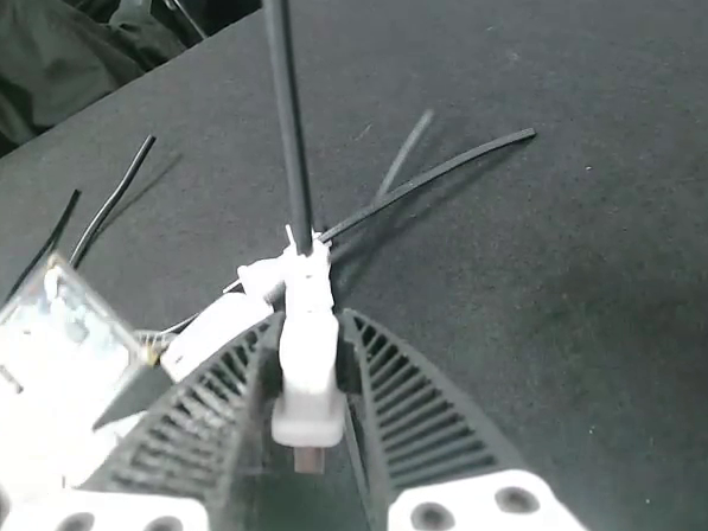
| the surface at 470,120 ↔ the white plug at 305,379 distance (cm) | 20.7 |
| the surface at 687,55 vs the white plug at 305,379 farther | surface at 687,55 |
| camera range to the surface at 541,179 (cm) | 25.6 |
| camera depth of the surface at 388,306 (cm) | 25.5 |
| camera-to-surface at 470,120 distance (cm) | 28.5 |
